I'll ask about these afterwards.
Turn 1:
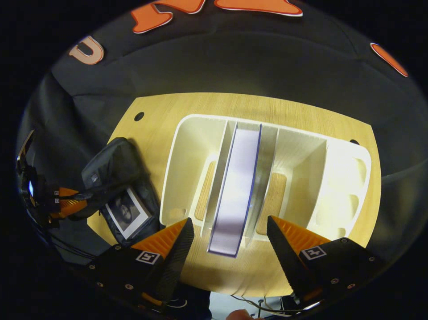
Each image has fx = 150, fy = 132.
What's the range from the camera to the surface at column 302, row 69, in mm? ~230 mm
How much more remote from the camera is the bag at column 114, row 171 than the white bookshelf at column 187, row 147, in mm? ~90 mm
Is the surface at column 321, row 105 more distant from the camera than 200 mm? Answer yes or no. yes
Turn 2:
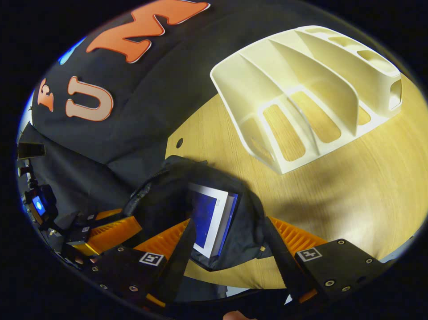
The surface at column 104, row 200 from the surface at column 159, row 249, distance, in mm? ~856 mm
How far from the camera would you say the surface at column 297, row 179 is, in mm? ~213 mm
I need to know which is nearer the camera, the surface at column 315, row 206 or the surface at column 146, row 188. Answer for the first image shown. the surface at column 315, row 206
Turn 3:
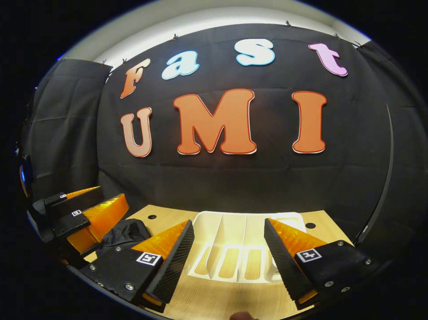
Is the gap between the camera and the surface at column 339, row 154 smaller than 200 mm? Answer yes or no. no
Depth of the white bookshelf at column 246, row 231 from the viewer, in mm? ~404 mm
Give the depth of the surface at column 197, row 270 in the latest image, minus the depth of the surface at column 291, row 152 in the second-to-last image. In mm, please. 86 mm
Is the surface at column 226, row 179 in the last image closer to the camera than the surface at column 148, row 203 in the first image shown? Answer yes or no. no
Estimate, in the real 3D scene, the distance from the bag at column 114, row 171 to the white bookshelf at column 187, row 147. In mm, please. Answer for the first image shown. ~286 mm
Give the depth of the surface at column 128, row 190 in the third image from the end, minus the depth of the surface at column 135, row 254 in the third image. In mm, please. 301 mm
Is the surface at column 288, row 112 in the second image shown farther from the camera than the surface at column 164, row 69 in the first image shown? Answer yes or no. no
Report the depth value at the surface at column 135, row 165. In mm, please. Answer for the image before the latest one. ~879 mm
